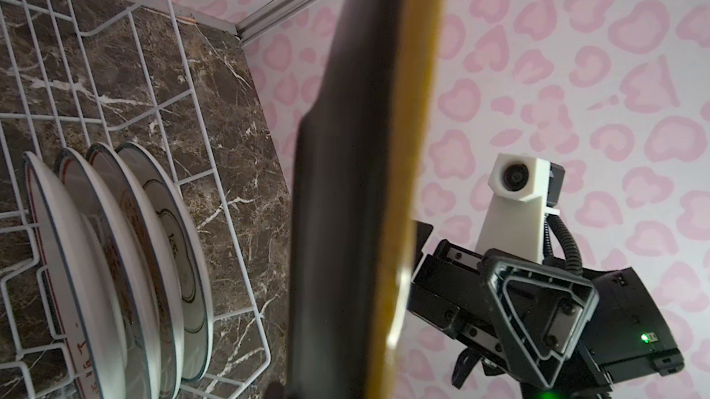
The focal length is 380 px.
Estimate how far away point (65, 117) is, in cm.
39.4
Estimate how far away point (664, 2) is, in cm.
56.1
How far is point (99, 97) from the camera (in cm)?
44.7
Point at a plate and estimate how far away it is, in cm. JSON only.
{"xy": [161, 189], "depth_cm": 27.0}
